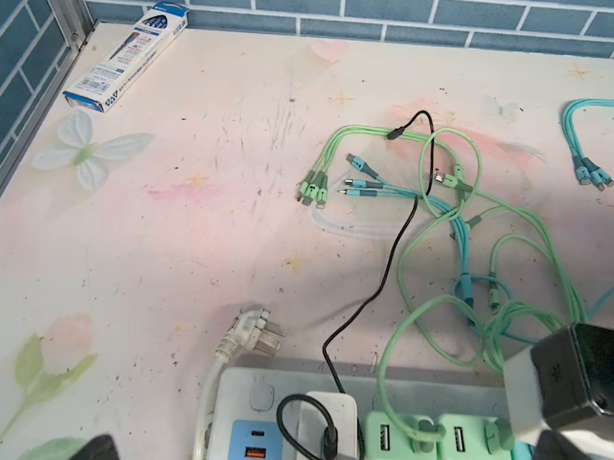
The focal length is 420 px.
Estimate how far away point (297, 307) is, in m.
0.356
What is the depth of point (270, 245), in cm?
38.8
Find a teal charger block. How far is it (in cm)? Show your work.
Position in the image: (472, 457)
Edges: (437, 443), (511, 450)
Apparent span = sqrt((511 - 437)^2 + (450 - 443)^2) = 74 px
Real span: about 4.1 cm
Depth = focal length * real span / apparent span = 420 * 4.1 / 74 = 23.3 cm
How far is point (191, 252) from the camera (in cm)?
38.1
